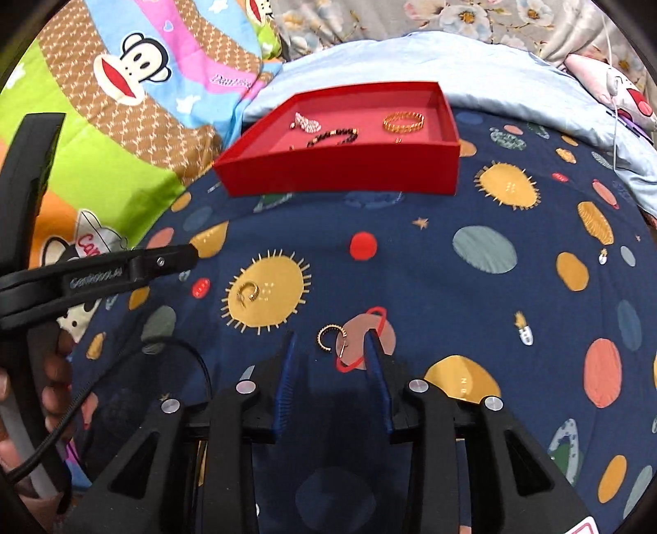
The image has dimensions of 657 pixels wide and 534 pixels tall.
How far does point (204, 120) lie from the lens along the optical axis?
0.38 meters

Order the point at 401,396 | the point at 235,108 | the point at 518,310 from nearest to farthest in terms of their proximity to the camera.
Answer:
1. the point at 401,396
2. the point at 518,310
3. the point at 235,108

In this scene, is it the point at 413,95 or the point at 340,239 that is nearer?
the point at 340,239

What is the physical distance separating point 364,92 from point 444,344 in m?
0.38

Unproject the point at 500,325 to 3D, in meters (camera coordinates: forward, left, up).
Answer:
(0.125, -0.102, -0.029)

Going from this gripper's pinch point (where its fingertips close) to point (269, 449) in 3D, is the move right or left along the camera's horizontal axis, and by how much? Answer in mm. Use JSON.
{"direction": "left", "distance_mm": 36}

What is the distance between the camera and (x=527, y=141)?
0.752ft

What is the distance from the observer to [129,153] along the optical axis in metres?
0.29

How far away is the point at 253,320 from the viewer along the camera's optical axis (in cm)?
17.1

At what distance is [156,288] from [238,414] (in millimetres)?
218

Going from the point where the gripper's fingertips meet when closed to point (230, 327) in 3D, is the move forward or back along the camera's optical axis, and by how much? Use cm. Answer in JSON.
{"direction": "forward", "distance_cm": 4.3}

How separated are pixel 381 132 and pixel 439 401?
314 millimetres

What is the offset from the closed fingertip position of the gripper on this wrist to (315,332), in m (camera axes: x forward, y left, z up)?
(0.027, 0.010, 0.002)

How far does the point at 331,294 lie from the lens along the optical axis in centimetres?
16.9

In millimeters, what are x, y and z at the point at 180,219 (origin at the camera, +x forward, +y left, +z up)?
(284, 194, 74)

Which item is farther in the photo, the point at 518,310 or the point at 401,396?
the point at 518,310

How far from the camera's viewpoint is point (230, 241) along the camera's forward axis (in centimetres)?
22.2

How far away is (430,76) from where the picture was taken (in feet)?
1.12

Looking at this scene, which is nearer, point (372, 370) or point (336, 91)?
point (372, 370)

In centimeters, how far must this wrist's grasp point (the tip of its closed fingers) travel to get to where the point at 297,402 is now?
4.1

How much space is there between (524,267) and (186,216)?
0.36 metres

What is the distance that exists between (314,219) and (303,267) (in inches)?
1.85

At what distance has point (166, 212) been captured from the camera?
1.019ft

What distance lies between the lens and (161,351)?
17.1 centimetres

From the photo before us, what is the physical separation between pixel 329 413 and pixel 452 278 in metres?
0.11

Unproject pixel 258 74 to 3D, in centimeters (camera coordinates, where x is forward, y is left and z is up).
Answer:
(49.2, 18.9, 53.1)

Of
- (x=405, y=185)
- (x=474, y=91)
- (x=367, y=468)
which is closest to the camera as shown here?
(x=367, y=468)
